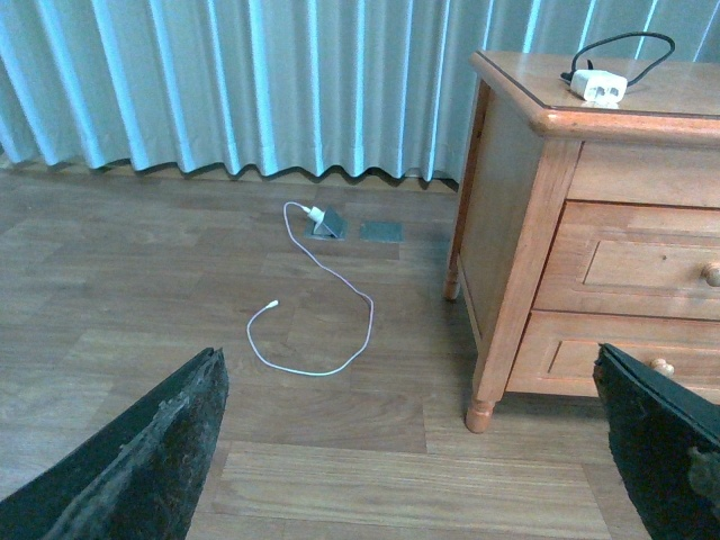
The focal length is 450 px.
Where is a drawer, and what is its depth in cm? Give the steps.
Location: (623, 259)
Edge pixels: (550, 255), (710, 265)
Apparent size = √((710 − 550)² + (265 − 255)²) = 160 px
Real size ≈ 18.4 cm
Depth = focal length × real size ÷ apparent size = 450 × 18.4 ÷ 160 = 51.8 cm
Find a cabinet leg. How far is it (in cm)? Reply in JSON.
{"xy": [478, 415], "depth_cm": 68.8}
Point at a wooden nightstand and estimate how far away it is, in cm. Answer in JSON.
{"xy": [586, 241], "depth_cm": 49.6}
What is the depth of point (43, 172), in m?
1.56
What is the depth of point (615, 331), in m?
0.56
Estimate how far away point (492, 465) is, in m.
0.67
